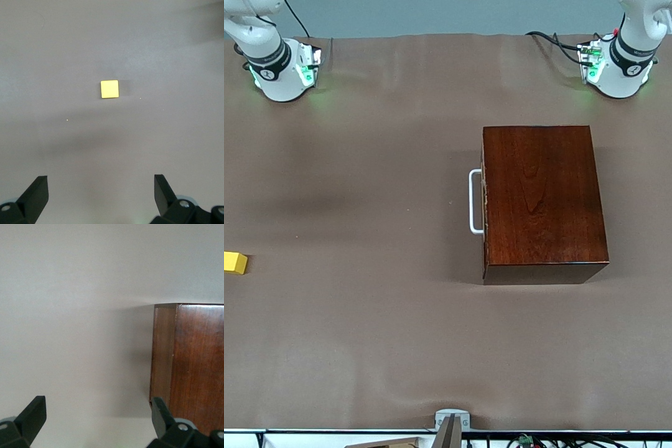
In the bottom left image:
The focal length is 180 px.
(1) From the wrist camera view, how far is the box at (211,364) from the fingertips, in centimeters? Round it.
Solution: 34 cm
